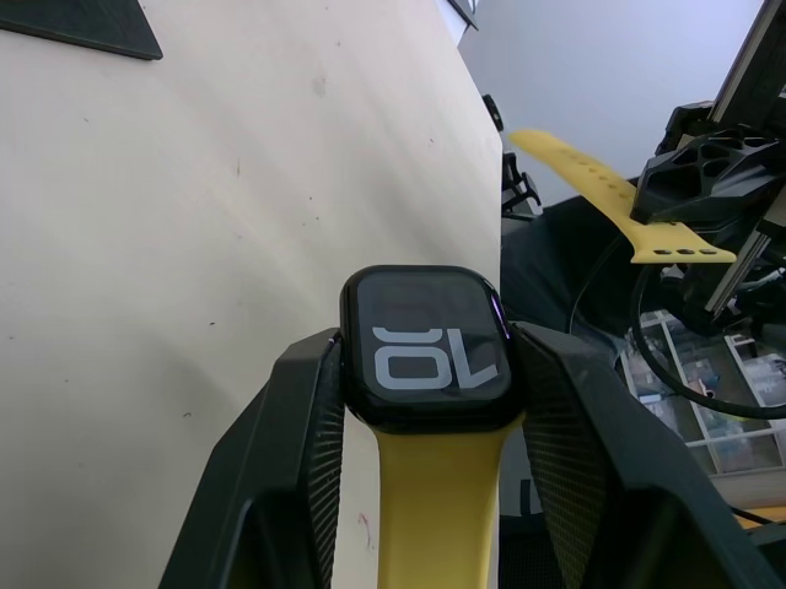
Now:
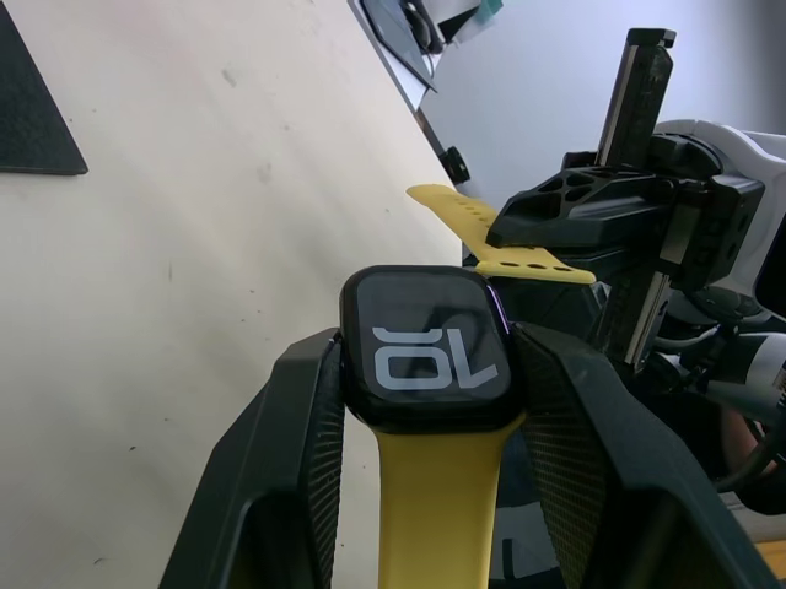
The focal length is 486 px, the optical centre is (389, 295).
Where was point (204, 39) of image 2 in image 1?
out of view
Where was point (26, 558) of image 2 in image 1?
[168, 488]
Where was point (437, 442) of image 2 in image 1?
on the gripper
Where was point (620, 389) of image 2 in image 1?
on the gripper
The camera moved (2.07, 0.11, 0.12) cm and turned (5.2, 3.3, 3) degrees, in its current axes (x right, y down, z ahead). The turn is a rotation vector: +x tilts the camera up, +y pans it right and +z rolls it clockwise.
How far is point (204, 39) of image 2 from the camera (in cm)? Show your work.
Match in image 1: out of view, so can't triangulate
Depth ≈ 23.7 cm
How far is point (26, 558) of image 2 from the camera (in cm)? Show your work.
Match in image 1: (168, 488)
Lens distortion: small
With the camera's turn undone = (168, 488) rotated by (-5.2, -3.3, -3) degrees = (135, 561)
Shift in x = 135 - 26 = 109 px
Pixels from centre = 135 - 389 = -254 px
Depth = (focal length · move right - pixels from centre · move ahead) / shift = (486 · 2.07 - (-254) · 0.12) / 109 = (1006.02 - (-30.48)) / 109 = 1036.5 / 109 = 9.5 cm
